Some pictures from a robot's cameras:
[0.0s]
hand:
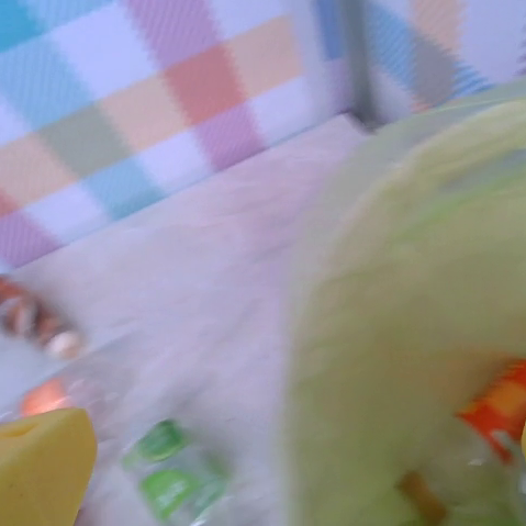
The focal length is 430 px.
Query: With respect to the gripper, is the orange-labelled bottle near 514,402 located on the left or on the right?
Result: I'm going with right.
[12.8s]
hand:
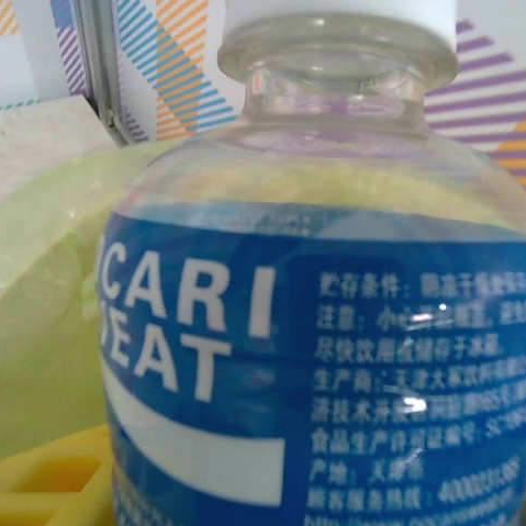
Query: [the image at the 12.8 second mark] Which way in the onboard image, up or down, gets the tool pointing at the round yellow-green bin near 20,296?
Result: Up, as the camera sees it.
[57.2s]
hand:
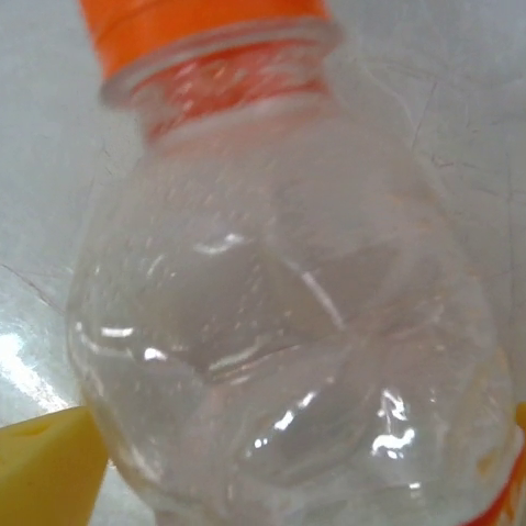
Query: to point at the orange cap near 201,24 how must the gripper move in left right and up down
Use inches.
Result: 0.8 inches to the left and 3.0 inches up, roughly.
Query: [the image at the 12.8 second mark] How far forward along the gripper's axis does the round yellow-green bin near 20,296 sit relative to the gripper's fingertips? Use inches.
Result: Something like 1.4 inches.
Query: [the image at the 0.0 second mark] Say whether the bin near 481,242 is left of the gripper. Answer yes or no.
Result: no
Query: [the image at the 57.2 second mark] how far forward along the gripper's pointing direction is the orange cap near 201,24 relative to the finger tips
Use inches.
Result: 1.0 inches ahead.
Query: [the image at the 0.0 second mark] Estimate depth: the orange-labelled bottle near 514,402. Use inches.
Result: Approximately 12.8 inches.
